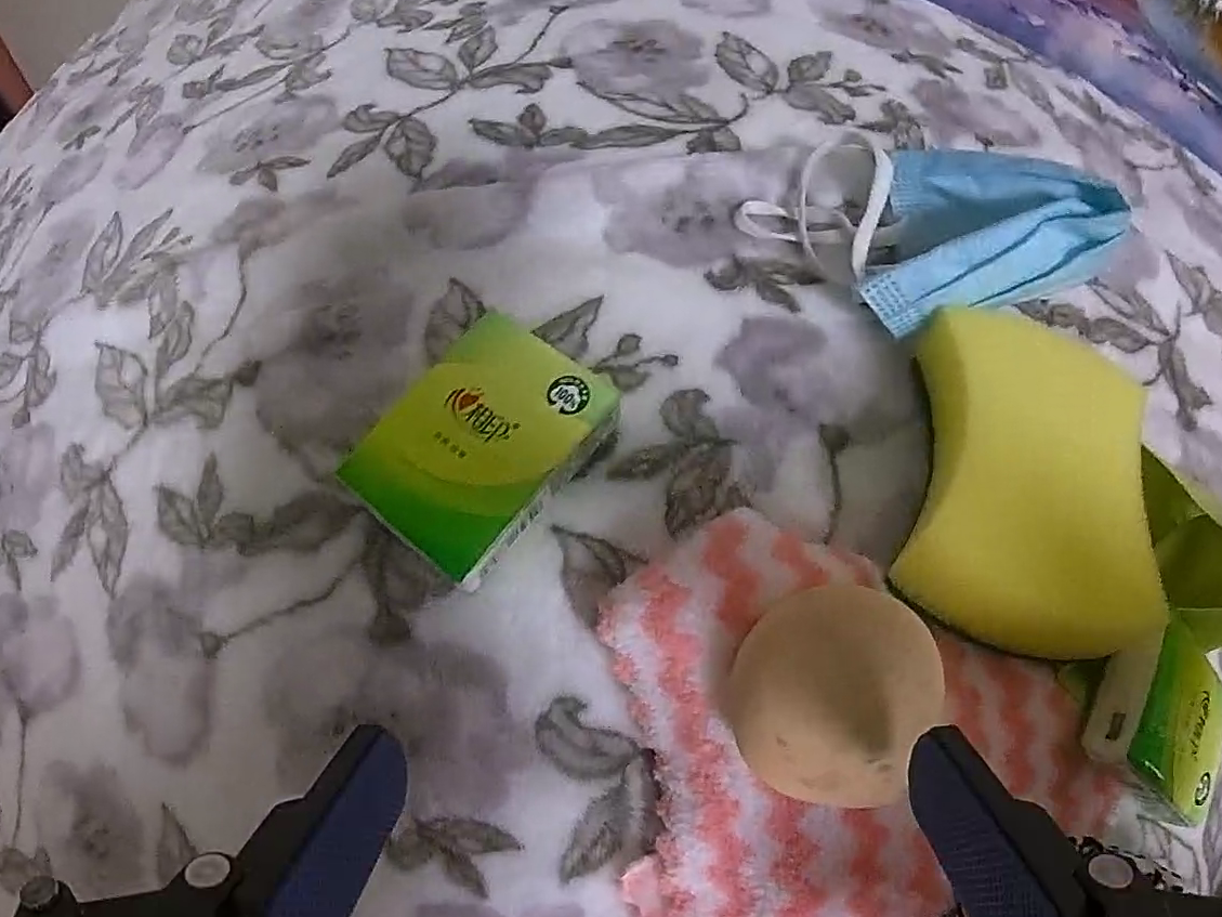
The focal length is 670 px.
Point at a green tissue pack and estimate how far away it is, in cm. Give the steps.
Pixel: (484, 446)
Opposite edges: (393, 534), (565, 355)
Span in pixels = sqrt((565 - 393)**2 + (534 - 355)**2) = 248 px
Physical span ~ 6.3 cm
Depth = focal length * physical span / span in pixels = 670 * 6.3 / 248 = 17.0 cm
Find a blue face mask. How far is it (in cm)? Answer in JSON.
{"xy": [982, 240], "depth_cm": 15.5}
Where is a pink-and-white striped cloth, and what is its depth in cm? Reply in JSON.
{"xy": [744, 847], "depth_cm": 14.5}
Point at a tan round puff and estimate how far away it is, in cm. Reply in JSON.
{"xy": [836, 706], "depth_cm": 12.9}
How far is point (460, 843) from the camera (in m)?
0.158
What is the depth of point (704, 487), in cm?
18.3
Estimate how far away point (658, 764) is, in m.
0.157
